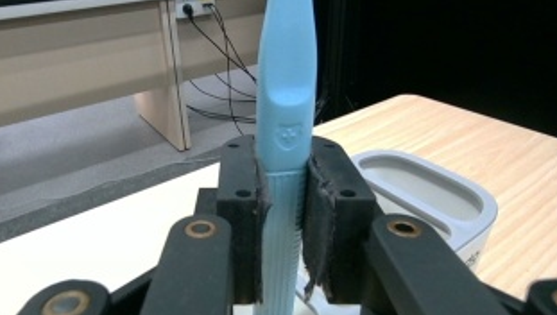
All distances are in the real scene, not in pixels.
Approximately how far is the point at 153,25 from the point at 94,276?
128.3cm

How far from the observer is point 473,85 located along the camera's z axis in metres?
1.090

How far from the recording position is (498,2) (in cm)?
96.6

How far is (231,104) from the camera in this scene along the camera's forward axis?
6.759 ft

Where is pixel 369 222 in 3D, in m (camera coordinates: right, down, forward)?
(0.017, 0.013, 0.077)

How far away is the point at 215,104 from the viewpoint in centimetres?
207.4

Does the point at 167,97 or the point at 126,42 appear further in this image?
the point at 167,97

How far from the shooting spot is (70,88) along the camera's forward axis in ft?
4.348

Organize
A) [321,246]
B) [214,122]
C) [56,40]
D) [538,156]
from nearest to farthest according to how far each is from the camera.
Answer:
[321,246] → [538,156] → [56,40] → [214,122]

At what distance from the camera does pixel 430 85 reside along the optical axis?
3.939 feet

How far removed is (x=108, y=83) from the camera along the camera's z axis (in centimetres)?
139.7

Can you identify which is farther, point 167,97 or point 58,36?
point 167,97

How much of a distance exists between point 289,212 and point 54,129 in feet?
7.394

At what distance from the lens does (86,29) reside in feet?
4.142

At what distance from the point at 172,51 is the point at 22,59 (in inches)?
20.62

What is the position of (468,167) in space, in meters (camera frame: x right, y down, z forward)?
(0.200, 0.010, 0.430)

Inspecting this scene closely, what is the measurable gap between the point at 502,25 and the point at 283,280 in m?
1.092
